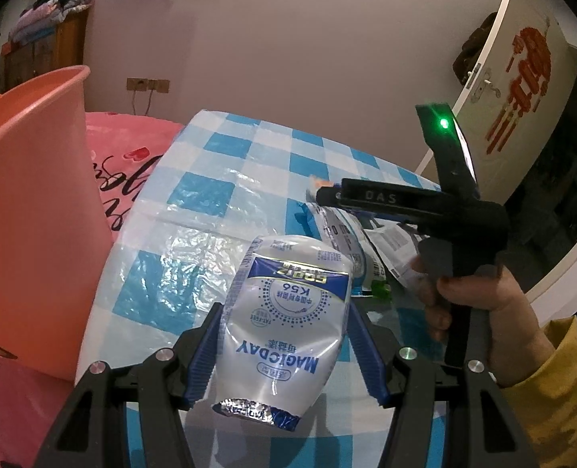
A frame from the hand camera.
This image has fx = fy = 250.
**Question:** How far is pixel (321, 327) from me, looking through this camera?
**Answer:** around 9.9 centimeters

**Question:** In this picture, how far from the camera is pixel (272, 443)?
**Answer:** around 10.3 centimeters

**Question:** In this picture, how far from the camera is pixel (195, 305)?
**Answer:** around 15.0 centimeters

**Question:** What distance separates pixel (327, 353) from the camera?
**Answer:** around 9.4 centimeters

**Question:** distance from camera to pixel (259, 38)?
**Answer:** around 98.6 centimeters

